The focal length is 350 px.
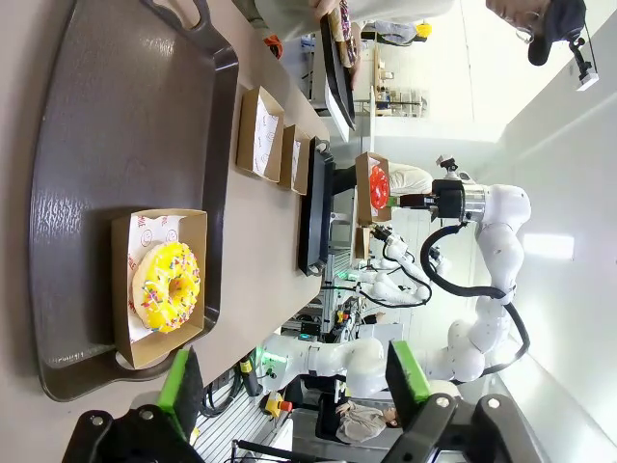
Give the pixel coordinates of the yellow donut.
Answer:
(169, 285)

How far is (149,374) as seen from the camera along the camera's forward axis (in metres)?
0.311

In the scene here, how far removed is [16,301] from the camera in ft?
0.621

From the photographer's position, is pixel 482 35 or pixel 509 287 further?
pixel 482 35

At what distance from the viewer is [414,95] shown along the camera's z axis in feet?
14.072

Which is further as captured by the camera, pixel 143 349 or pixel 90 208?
pixel 143 349

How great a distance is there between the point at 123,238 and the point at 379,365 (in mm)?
924

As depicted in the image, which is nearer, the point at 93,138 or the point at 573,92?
the point at 93,138

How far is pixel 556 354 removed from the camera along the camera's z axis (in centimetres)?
217.9

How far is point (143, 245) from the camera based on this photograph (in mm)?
332

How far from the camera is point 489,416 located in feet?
0.263

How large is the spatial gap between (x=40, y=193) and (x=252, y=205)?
0.437 meters

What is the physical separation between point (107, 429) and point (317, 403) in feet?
12.197

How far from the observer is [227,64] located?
0.452m

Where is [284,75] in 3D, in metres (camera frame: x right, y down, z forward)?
(-0.042, -0.386, 0.769)

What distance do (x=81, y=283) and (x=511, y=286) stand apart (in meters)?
0.836

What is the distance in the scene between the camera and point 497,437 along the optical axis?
0.243 feet

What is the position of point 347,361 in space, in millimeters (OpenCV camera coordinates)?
(148, 401, 1091)
